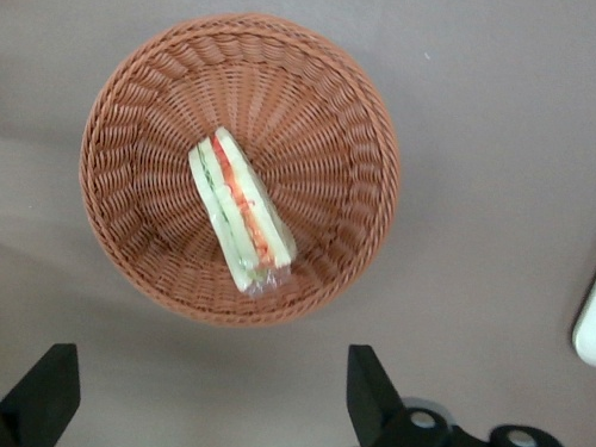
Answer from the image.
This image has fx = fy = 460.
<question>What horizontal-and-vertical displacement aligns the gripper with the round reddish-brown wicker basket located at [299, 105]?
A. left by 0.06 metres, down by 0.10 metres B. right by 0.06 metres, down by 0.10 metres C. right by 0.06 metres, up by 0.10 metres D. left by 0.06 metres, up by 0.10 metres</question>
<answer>C</answer>
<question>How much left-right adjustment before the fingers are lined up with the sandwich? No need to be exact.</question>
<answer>right by 0.02 metres</answer>
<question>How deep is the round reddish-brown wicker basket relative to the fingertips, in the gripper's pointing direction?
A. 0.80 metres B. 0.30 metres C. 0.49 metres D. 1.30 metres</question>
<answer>B</answer>
